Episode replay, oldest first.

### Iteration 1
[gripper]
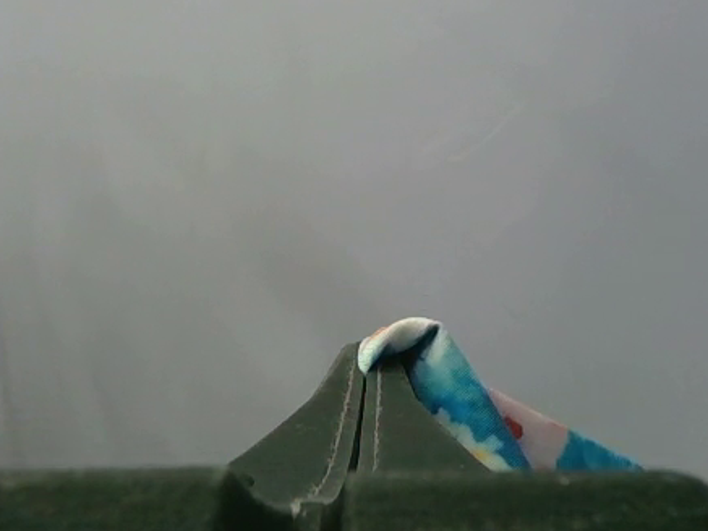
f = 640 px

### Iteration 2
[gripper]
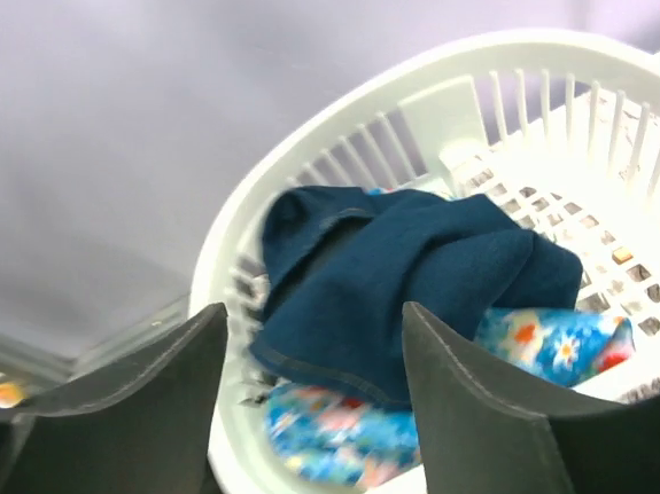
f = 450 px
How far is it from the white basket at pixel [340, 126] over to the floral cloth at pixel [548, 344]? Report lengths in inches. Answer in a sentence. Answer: The straight-line distance between the white basket at pixel [340, 126] and the floral cloth at pixel [548, 344] is 10.8 inches.
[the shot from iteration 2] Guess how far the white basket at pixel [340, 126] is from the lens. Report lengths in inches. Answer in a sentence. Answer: Measured from the camera, the white basket at pixel [340, 126] is 17.5 inches away.
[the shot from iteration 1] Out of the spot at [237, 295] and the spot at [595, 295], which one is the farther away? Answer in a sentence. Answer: Measured from the camera, the farther of the spot at [237, 295] and the spot at [595, 295] is the spot at [237, 295].
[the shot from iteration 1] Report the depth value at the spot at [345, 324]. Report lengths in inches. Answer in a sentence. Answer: The z-distance from the camera to the spot at [345, 324] is 16.7 inches.
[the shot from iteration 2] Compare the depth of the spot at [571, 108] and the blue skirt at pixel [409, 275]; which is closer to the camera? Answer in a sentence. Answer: For the spot at [571, 108] versus the blue skirt at pixel [409, 275], closer to the camera is the blue skirt at pixel [409, 275].
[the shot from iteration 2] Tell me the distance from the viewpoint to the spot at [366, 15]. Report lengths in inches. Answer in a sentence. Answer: The estimated depth of the spot at [366, 15] from the camera is 16.9 inches.
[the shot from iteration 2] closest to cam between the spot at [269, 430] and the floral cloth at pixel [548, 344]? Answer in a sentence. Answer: Comparing how far the spot at [269, 430] and the floral cloth at pixel [548, 344] are from the camera, the nearer is the floral cloth at pixel [548, 344].
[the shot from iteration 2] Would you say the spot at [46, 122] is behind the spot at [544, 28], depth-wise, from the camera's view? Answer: No.
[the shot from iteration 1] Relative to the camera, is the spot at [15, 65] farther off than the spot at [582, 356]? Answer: Yes.
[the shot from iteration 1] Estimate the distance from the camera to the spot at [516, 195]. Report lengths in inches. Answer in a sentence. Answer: The range from the camera to the spot at [516, 195] is 14.8 inches.
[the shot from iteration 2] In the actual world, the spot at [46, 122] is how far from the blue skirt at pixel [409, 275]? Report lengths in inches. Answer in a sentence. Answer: The vector from the spot at [46, 122] to the blue skirt at pixel [409, 275] has a length of 14.3 inches.
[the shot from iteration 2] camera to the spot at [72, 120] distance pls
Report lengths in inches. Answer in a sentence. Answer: The estimated depth of the spot at [72, 120] from the camera is 16.3 inches.
